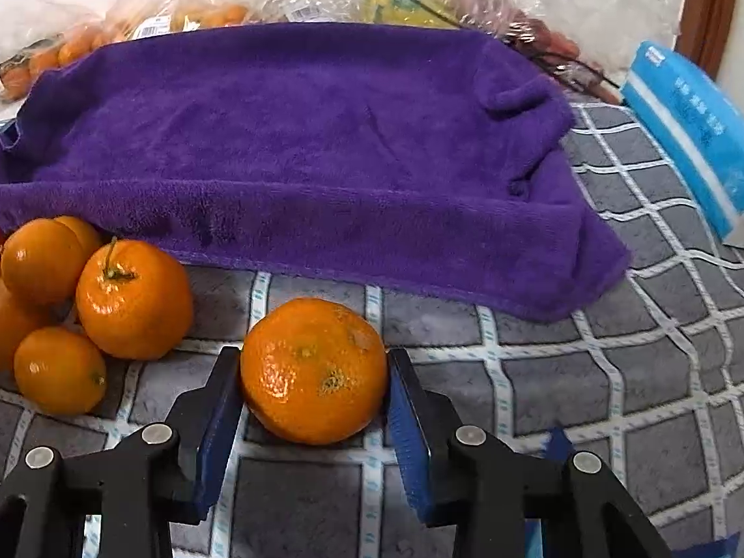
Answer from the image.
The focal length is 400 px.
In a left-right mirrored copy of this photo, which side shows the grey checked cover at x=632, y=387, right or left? Left
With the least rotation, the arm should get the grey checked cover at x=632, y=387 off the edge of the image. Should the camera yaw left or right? Left
